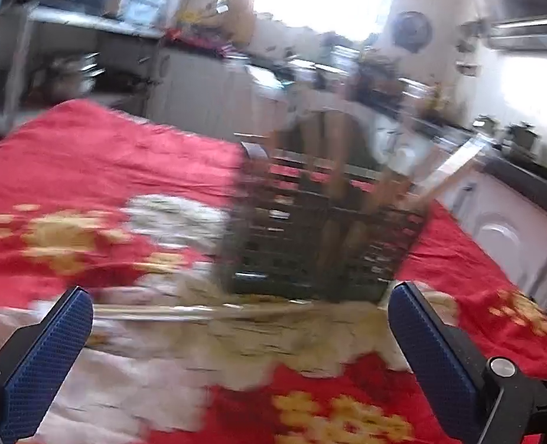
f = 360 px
Q1. How far is the basket @ (319, 230) away from the spot at pixel (229, 55) (centimetres)?
A1. 181 cm

Q2. Do you think the spot at pixel (390, 55) or the spot at pixel (470, 230) is closer to the camera?
A2. the spot at pixel (470, 230)

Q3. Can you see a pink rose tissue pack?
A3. no

Q4. How much greater is the camera distance to the spot at pixel (369, 8) than to the spot at pixel (189, 308) (centimetres)?
A4. 199 cm

